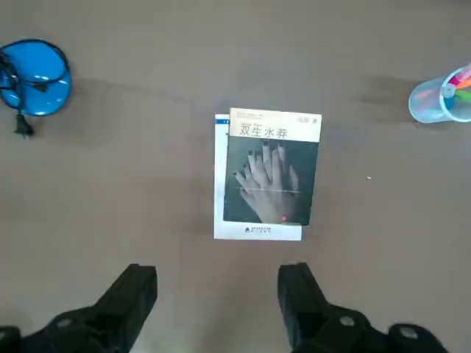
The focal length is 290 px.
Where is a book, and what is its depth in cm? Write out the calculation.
Pixel: (272, 146)
Opposite edges: (268, 223), (276, 111)
Apparent size = sqrt((276 - 268)**2 + (223 - 111)**2) = 112 px
Real size ~ 20.8 cm
Distance = focal length * real size / apparent size = 290 * 20.8 / 112 = 53.9 cm
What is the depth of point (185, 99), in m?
0.561
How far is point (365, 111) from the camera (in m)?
0.570
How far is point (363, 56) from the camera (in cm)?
55.4
